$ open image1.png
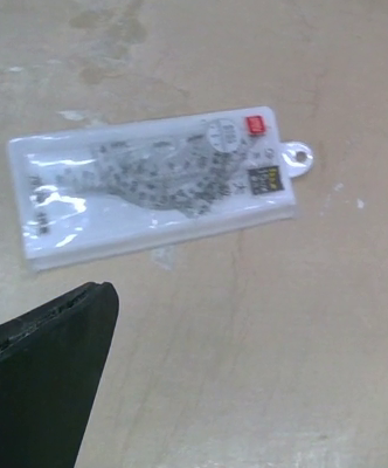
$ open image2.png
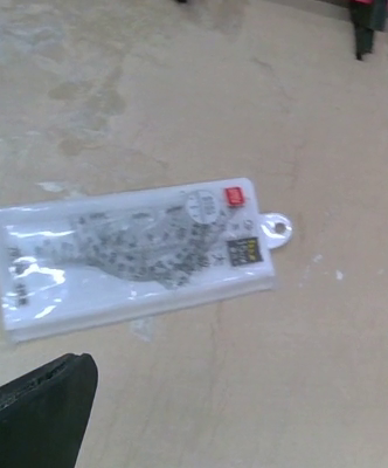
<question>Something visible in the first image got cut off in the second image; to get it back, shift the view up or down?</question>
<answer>Down</answer>
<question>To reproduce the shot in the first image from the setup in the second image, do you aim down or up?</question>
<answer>Down</answer>
